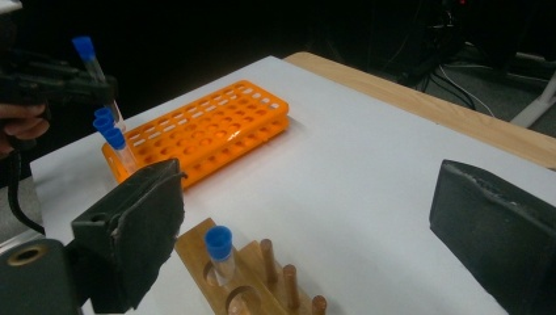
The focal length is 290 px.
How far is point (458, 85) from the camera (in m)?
1.651
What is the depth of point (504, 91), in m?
1.568
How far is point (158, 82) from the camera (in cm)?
108.2
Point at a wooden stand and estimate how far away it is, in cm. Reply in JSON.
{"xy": [261, 292], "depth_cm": 18.2}
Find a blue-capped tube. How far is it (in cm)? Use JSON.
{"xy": [81, 42], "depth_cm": 28.7}
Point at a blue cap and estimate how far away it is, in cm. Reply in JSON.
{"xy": [219, 234], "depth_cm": 17.4}
